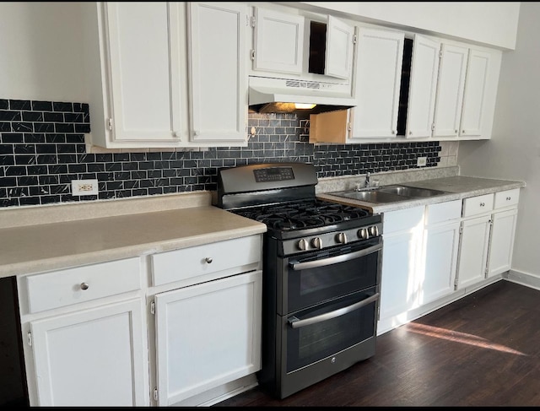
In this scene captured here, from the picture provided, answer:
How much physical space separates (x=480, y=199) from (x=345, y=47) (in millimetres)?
1714

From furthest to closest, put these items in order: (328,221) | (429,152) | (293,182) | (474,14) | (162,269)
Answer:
(429,152) → (474,14) → (293,182) → (328,221) → (162,269)

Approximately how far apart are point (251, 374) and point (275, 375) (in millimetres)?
195

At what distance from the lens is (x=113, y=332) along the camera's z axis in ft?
5.73

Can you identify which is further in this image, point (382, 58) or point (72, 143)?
point (382, 58)

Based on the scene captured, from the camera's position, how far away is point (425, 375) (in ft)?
8.02

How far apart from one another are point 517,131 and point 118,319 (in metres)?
3.69

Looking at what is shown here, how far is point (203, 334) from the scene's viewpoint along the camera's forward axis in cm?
201

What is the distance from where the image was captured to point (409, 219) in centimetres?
282

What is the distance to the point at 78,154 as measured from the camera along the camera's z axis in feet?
7.07

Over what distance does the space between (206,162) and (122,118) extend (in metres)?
0.70

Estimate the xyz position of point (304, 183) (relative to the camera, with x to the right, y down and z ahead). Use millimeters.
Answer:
(231, -148, 2840)

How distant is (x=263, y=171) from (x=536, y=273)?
284 centimetres

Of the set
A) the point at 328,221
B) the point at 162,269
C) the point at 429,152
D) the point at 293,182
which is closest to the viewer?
the point at 162,269

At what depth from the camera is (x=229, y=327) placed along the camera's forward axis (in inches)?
82.2

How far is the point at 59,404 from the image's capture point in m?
1.65

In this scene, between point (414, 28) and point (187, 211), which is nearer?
point (187, 211)

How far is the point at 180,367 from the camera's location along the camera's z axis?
1.97 metres

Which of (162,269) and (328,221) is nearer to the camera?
(162,269)

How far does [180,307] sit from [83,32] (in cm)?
139

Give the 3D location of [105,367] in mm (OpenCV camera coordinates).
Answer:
(-687, 675, 1748)

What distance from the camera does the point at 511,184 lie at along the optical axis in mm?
3691

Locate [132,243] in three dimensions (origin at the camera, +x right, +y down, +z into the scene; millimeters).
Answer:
(-578, 160, 1769)
